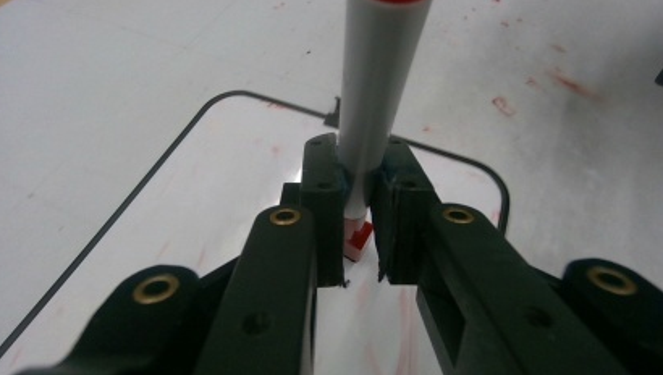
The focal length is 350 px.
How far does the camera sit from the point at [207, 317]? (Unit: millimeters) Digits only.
65

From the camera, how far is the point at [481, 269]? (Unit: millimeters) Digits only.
61

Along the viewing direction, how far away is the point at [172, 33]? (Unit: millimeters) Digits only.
233

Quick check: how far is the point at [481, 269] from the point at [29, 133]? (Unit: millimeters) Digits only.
232

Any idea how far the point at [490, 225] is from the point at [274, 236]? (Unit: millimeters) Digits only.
45

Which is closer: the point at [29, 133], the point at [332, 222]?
point at [332, 222]

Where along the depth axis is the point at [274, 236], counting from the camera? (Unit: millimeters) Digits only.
70

